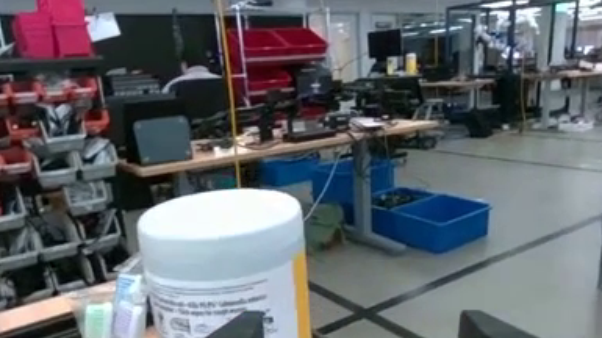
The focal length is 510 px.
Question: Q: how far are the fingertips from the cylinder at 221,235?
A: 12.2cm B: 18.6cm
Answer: B

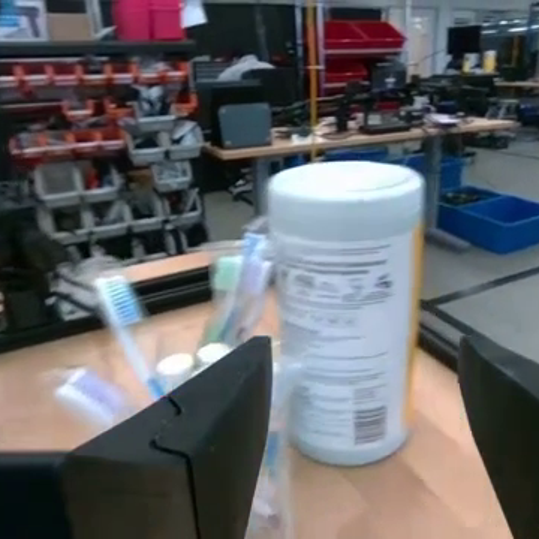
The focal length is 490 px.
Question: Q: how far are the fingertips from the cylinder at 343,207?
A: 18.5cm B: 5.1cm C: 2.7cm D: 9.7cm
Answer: A

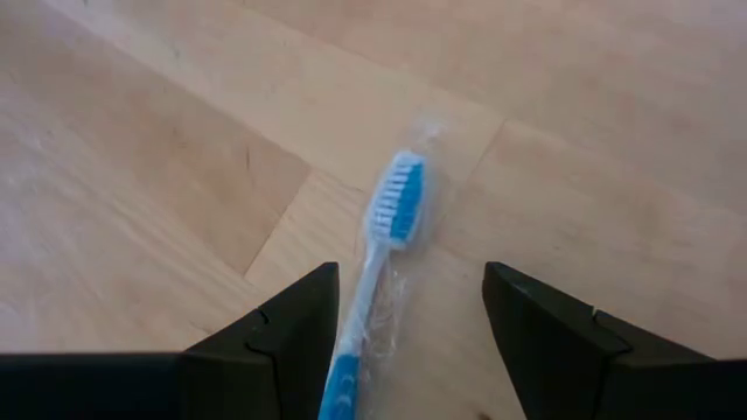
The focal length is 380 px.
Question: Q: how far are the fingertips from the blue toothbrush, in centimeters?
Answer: 2.2cm

